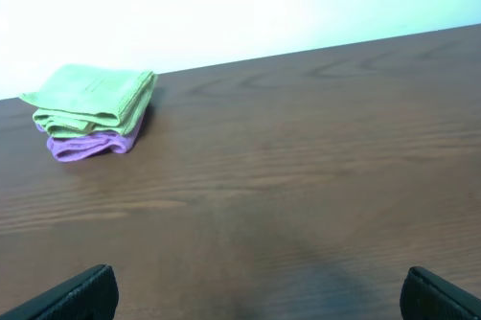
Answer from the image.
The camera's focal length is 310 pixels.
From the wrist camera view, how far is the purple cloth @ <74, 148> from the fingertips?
15.2 in.
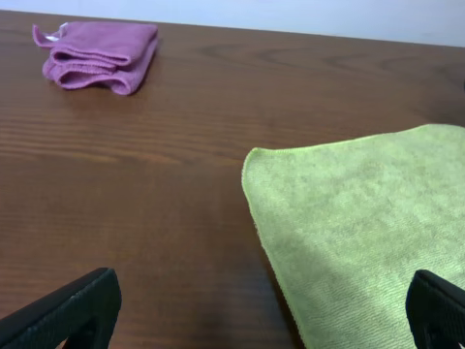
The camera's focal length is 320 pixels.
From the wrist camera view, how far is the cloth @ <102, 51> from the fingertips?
14.7 in.
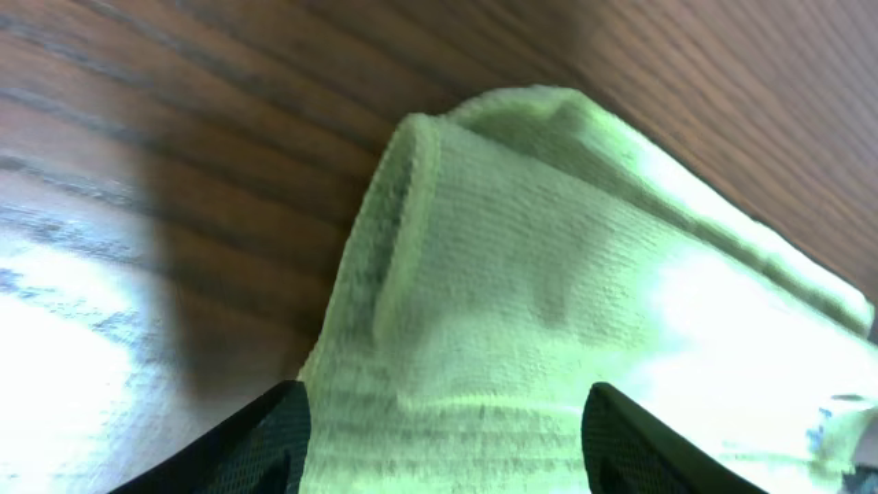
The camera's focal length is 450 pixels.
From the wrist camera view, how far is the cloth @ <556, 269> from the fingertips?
2.0 in.
